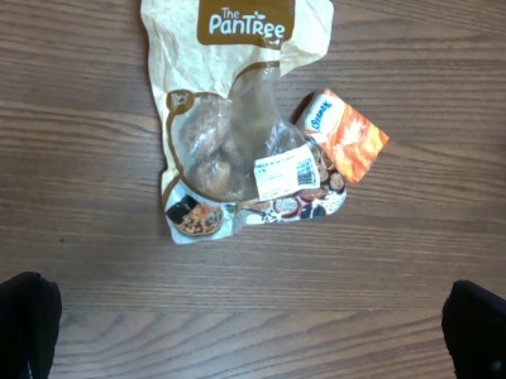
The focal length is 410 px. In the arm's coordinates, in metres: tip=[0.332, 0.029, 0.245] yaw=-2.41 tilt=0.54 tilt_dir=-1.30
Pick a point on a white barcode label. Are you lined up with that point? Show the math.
White barcode label: at (286, 171)
Going straight down, the gripper lands at: (168, 202)
Offset right in the picture ~ 0.084 m
Offset up in the picture ~ 0.025 m
Picture right, in the arm's axes = (cos(yaw), sin(yaw)) = (cos(-2.41), sin(-2.41)) = (-0.744, -0.668)
Picture up, in the arm's axes = (-sin(yaw), cos(yaw)) = (0.668, -0.744)
Move = offset right * picture right + offset up * picture up = 0.084 * (-0.744, -0.668) + 0.025 * (0.668, -0.744) = (-0.046, -0.075) m
New position = tip + move = (0.332, 0.029) + (-0.046, -0.075) = (0.286, -0.046) m
Length of the move = sqrt((-0.046)**2 + (-0.075)**2) = 0.088 m
Lined up (within 0.02 m)? 0.088 >= 0.02, so no
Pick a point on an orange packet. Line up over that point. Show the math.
Orange packet: at (351, 139)
Going straight down, the gripper lands at: (168, 202)
Offset right in the picture ~ 0.151 m
Offset up in the picture ~ 0.051 m
Picture right, in the arm's axes = (cos(yaw), sin(yaw)) = (cos(-2.41), sin(-2.41)) = (-0.744, -0.668)
Picture up, in the arm's axes = (-sin(yaw), cos(yaw)) = (0.668, -0.744)
Move = offset right * picture right + offset up * picture up = 0.151 * (-0.744, -0.668) + 0.051 * (0.668, -0.744) = (-0.078, -0.139) m
New position = tip + move = (0.332, 0.029) + (-0.078, -0.139) = (0.254, -0.110) m
Length of the move = sqrt((-0.078)**2 + (-0.139)**2) = 0.159 m
Already lined up (within 0.02 m)? 0.159 >= 0.02, so no
